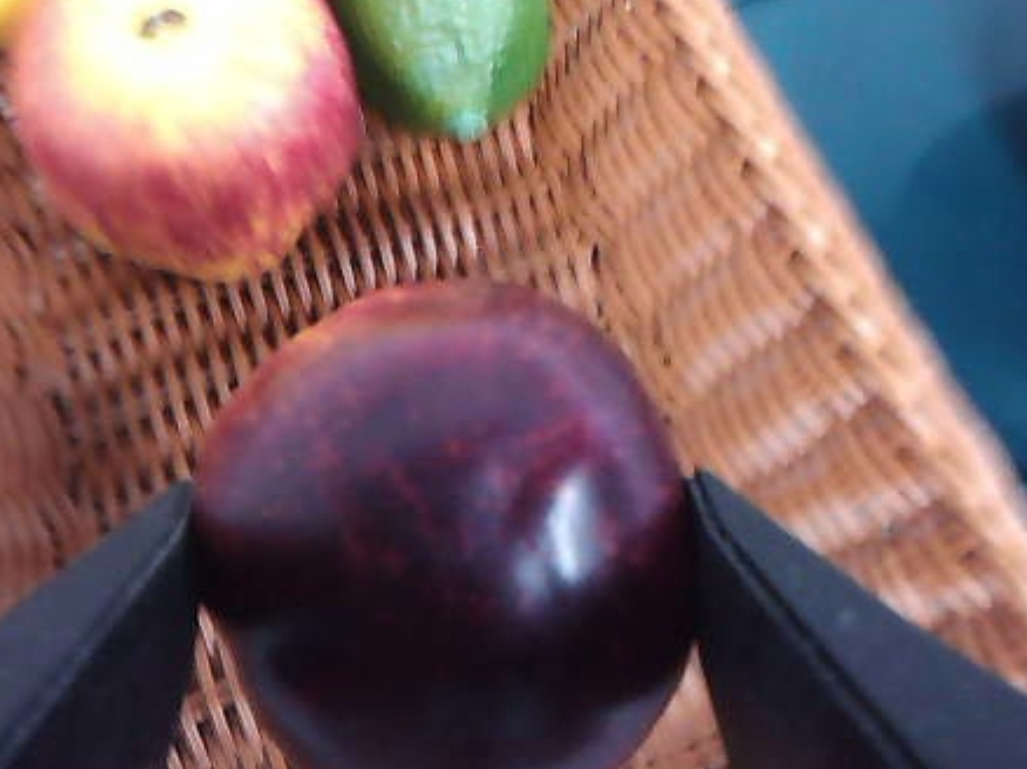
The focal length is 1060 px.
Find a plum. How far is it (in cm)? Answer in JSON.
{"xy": [444, 554], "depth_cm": 9.3}
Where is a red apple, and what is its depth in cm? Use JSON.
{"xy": [188, 120], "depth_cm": 20.1}
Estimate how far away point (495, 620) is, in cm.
9.2
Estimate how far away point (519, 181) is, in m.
0.271
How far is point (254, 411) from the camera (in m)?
0.108
